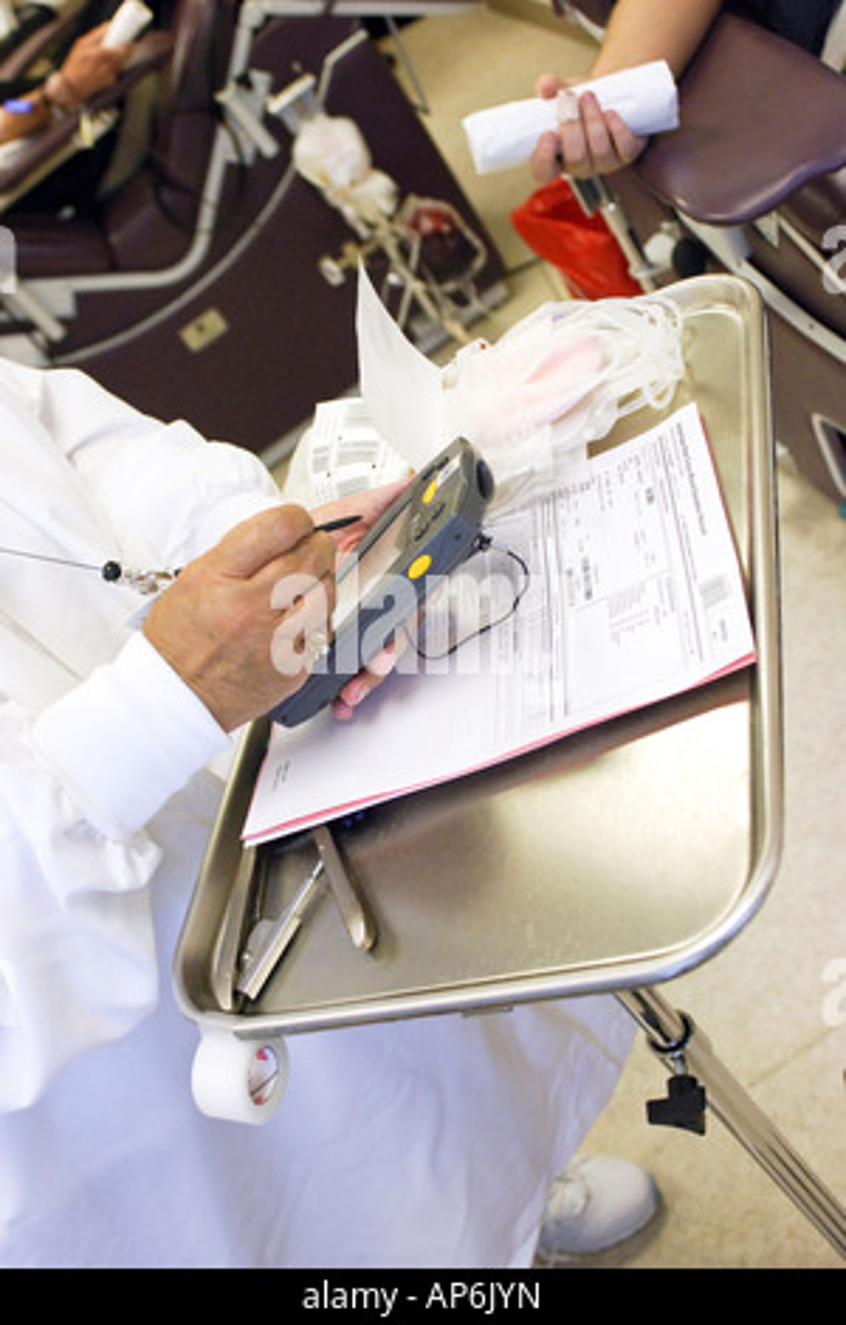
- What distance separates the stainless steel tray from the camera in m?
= 0.836
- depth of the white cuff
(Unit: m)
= 0.884
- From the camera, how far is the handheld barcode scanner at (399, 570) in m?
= 0.867
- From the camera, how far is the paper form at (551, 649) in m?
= 0.873
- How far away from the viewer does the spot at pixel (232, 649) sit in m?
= 0.867
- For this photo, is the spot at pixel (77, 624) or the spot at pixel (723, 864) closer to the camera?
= spot at pixel (723, 864)
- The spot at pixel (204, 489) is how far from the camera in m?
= 1.090
